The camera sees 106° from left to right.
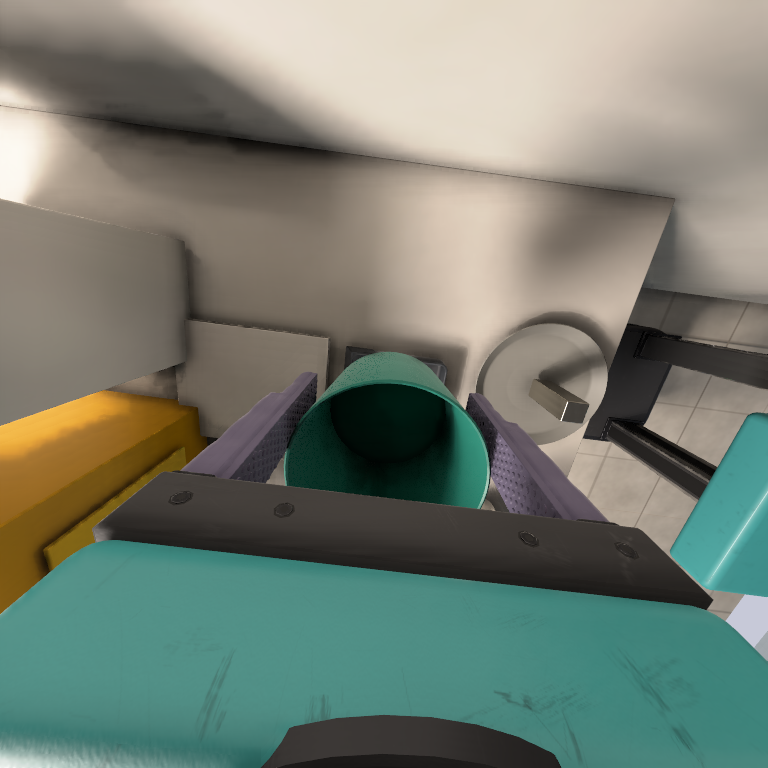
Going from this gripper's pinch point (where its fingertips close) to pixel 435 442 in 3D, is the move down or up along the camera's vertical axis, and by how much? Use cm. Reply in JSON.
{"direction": "down", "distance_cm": 3.9}

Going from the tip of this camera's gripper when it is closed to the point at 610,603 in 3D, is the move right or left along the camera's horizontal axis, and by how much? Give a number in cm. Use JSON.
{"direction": "right", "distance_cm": 3.8}

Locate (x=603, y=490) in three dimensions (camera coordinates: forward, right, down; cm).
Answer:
(160.2, 121.8, 59.1)

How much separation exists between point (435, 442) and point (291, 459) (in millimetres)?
129

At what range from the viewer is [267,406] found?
14.1 centimetres

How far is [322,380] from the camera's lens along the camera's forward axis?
0.415 m

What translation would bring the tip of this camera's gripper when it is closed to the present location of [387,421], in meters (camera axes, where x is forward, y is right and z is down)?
(0.035, -0.003, 0.021)

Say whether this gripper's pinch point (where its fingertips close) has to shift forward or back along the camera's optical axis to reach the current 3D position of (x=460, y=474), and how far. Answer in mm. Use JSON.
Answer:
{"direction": "back", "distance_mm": 20}

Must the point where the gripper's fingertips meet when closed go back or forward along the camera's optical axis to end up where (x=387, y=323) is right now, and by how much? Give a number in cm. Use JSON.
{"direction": "forward", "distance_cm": 19.4}

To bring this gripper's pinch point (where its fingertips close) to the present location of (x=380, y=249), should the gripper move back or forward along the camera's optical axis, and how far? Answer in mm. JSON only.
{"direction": "forward", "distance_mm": 165}

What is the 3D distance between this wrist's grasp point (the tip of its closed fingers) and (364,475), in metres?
0.072

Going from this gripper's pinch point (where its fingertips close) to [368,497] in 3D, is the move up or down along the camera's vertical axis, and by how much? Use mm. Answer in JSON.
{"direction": "down", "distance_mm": 19}

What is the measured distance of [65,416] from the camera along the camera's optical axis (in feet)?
1.202

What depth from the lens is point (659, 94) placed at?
0.193m

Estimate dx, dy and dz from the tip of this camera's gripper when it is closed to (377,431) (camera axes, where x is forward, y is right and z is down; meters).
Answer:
(0.038, -0.011, 0.030)

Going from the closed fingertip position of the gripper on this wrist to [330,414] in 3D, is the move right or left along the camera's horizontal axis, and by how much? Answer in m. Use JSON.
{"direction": "left", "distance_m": 0.050}

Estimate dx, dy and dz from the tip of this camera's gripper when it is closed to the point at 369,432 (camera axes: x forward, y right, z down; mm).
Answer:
(39, -18, 31)

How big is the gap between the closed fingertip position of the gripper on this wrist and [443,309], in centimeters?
22.9

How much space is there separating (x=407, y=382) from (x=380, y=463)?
0.136m

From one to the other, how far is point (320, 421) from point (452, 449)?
9.9cm
